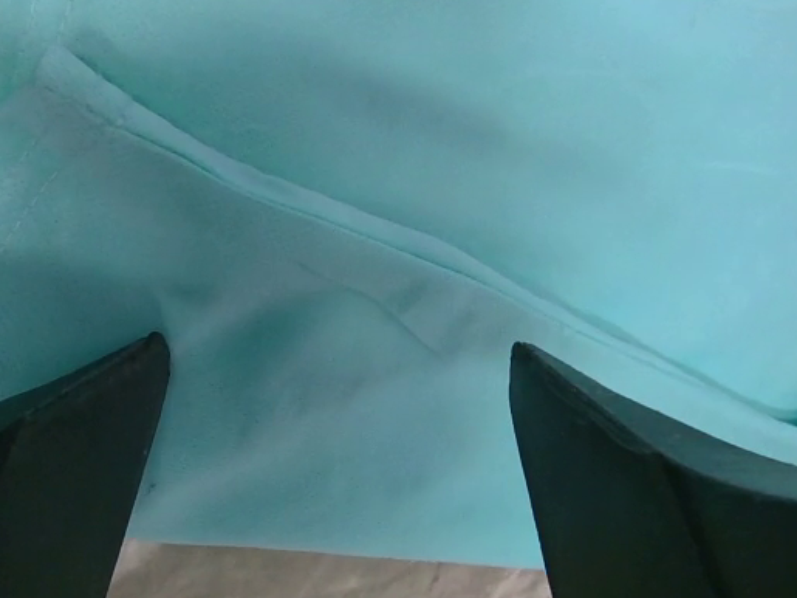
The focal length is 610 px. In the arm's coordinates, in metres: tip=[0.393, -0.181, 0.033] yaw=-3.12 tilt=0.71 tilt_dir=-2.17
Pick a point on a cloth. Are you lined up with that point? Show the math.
Cloth: pixel (350, 149)
Where the gripper would land if lowered straight down: (307, 328)
Error right in the picture ≈ 0.013 m
Error up in the picture ≈ 0.047 m
Picture right, in the arm's axes = (cos(yaw), sin(yaw)) = (cos(-3.12), sin(-3.12)) = (-1.000, -0.022)
Picture up, in the arm's axes = (-sin(yaw), cos(yaw)) = (0.022, -1.000)
Move = error right × picture right + error up × picture up = 0.013 × (-1.000, -0.022) + 0.047 × (0.022, -1.000) = (-0.012, -0.047) m
Target = tip + move = (0.393, -0.181) + (-0.012, -0.047) = (0.381, -0.228) m
Distance to move = √((-0.012)² + (-0.047)²) = 0.049 m
Lined up (within 0.02 m)? 0.049 ≥ 0.02, so no
